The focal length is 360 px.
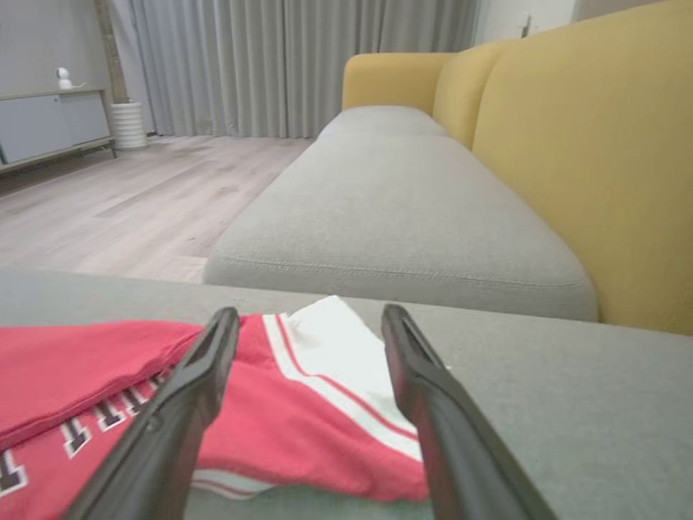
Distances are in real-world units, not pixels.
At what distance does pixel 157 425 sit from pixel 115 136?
3325 millimetres

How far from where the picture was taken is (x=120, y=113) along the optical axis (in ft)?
8.839

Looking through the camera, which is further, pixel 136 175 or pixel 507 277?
pixel 136 175

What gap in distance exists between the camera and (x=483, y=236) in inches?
21.21

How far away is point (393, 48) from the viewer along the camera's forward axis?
123.08 inches

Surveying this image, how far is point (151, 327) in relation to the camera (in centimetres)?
23.4

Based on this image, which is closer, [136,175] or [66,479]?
[66,479]

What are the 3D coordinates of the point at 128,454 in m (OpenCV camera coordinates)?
(-0.040, 0.036, 0.058)

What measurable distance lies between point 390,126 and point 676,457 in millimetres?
1422

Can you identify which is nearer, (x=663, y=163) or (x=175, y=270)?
(x=663, y=163)

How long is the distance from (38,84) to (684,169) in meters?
3.112

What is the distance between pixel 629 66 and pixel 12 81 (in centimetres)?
292.2

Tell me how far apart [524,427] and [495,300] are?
27.7cm

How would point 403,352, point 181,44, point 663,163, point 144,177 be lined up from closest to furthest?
point 403,352, point 663,163, point 144,177, point 181,44

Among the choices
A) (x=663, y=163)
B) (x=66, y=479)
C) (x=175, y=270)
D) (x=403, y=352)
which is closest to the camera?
(x=403, y=352)

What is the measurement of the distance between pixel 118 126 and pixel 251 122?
3.895 ft

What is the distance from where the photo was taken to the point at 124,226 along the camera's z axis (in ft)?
4.606

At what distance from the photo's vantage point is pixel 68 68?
237.6cm

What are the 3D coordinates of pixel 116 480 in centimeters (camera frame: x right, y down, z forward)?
(-3.9, 3.8, 5.3)

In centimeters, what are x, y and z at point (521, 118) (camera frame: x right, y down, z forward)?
(42.1, -34.0, 93.8)

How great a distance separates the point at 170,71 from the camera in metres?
3.274

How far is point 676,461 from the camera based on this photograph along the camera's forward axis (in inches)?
7.86

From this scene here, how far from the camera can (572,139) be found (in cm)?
67.7
